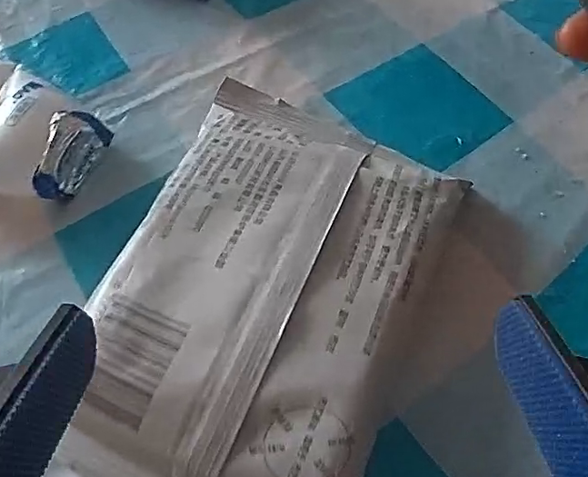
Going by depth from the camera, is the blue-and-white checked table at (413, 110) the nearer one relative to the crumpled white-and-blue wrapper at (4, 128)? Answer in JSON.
{"estimate": false}
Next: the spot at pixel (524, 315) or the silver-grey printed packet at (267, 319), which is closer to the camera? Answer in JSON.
{"estimate": "spot at pixel (524, 315)"}
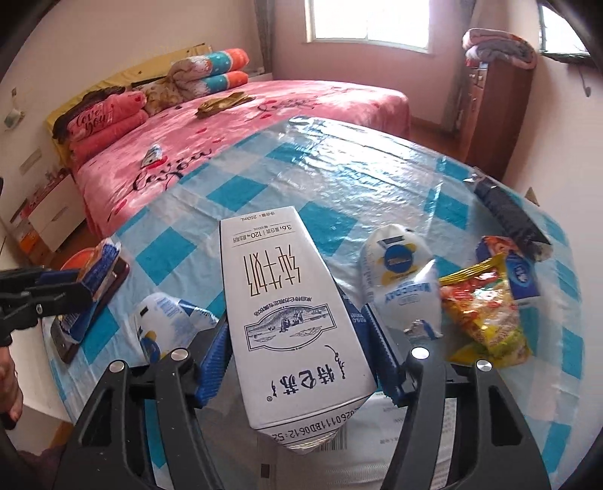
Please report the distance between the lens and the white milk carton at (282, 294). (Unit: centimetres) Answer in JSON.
{"estimate_cm": 10.4}
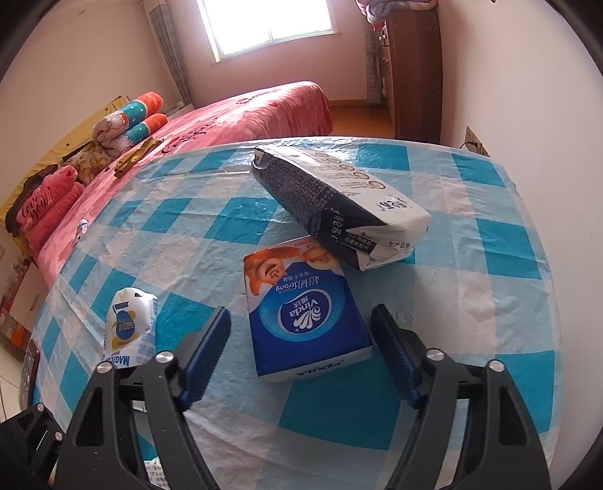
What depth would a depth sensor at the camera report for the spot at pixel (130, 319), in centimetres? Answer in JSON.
{"estimate_cm": 12.6}
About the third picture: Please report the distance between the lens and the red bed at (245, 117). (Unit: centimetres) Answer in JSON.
{"estimate_cm": 77.5}
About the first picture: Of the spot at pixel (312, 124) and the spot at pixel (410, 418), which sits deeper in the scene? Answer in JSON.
{"estimate": "spot at pixel (312, 124)"}
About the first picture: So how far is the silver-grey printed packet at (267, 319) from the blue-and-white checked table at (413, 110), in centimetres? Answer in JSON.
{"estimate_cm": 11.2}
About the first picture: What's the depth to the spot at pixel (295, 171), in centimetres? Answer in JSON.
{"estimate_cm": 16.9}
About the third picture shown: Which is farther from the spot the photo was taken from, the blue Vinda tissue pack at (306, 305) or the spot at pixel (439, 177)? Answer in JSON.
{"estimate": "spot at pixel (439, 177)"}
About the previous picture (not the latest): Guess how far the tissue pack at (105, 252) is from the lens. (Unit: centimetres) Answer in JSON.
{"estimate_cm": 10.5}
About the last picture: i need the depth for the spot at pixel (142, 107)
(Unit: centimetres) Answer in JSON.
{"estimate_cm": 139.6}
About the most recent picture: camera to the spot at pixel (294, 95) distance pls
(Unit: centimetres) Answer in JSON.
{"estimate_cm": 105.3}
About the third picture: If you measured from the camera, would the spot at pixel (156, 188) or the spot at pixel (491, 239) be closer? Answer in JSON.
{"estimate": "spot at pixel (491, 239)"}
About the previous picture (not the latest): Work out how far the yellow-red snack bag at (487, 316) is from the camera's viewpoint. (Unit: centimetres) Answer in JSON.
{"estimate_cm": 11.6}
